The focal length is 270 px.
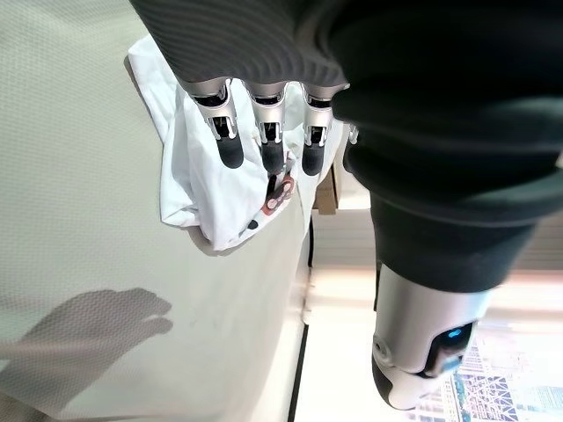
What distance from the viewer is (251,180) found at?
0.31 meters

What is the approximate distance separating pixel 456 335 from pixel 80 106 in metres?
0.27

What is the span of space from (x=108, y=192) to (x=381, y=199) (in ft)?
0.82

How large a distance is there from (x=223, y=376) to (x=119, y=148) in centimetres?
36.3

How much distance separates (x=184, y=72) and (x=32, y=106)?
0.547 feet

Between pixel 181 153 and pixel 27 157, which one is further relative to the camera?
pixel 181 153

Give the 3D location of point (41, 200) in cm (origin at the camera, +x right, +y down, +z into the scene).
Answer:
(-18.2, -2.3, 20.3)

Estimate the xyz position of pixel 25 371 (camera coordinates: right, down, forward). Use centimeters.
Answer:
(-22.5, 12.0, 23.5)

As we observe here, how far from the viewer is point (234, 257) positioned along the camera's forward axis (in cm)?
41.9

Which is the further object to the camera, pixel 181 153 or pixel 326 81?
pixel 181 153

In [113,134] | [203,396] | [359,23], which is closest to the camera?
[359,23]

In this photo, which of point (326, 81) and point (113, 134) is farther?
point (113, 134)

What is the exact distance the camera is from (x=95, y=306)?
0.26m

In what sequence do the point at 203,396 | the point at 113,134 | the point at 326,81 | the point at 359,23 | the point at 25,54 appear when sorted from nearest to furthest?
the point at 359,23
the point at 326,81
the point at 25,54
the point at 113,134
the point at 203,396

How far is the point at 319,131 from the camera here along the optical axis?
151mm

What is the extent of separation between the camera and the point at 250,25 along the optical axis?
0.07 meters

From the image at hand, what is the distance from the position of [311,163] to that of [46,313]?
25.1cm

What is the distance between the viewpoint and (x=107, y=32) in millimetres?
218

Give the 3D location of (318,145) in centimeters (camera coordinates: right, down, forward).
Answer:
(1.7, -4.9, 16.1)

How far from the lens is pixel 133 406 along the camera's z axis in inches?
13.11

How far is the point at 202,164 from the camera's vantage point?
0.28 meters

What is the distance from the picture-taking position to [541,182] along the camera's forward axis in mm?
48

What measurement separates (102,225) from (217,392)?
0.32 meters
